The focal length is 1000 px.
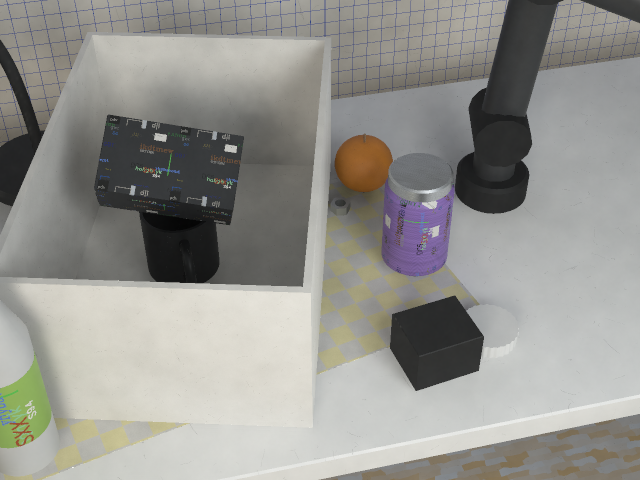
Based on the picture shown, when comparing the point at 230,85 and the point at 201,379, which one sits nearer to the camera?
the point at 201,379

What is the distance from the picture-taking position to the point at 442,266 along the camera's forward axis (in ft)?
3.384

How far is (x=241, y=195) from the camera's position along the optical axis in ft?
3.684

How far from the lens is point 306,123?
1.123 metres

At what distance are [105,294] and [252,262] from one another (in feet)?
0.901

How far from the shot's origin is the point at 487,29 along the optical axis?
4.707 ft

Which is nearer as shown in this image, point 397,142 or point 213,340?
point 213,340

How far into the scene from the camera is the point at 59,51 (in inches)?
51.16

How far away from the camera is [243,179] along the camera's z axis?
1144mm

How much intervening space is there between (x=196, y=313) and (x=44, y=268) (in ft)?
0.670

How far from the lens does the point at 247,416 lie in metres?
0.881

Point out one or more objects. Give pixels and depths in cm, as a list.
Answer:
- box (168, 170): 92.2 cm
- cap (495, 329): 95.6 cm

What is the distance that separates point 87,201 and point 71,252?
0.076m

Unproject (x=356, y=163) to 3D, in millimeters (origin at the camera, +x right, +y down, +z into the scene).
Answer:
(40, -83, 1090)

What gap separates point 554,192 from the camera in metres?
1.130

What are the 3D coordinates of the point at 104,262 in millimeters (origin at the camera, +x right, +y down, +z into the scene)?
(-225, 23, 1042)

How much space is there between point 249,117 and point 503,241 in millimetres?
313

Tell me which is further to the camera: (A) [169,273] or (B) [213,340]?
(A) [169,273]
